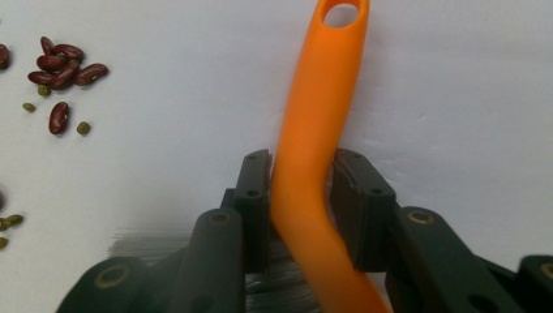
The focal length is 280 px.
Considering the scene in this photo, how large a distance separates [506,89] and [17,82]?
0.228 metres

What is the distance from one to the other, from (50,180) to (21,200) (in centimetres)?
1.4

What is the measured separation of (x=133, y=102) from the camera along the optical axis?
0.132 metres

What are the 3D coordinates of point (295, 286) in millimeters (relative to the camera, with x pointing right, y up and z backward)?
(6, -37, -80)

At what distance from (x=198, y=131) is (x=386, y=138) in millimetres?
78

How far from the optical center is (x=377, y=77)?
0.123 m

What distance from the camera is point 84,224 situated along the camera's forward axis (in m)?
0.113

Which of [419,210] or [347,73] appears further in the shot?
[347,73]

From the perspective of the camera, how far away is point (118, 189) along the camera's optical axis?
4.59 inches

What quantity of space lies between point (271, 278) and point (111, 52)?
0.447ft

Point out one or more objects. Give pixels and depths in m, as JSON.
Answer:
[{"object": "brush handle", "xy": [317, 123], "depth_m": 0.085}]

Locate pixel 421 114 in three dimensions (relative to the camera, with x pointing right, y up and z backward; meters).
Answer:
(0.059, 0.017, -0.114)

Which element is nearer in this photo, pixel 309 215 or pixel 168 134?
pixel 309 215

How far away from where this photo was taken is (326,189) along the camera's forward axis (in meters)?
0.092

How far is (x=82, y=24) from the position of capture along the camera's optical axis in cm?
15.4

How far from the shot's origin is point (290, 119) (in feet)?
0.293

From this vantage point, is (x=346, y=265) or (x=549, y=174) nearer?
(x=346, y=265)

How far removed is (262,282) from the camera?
0.267 feet
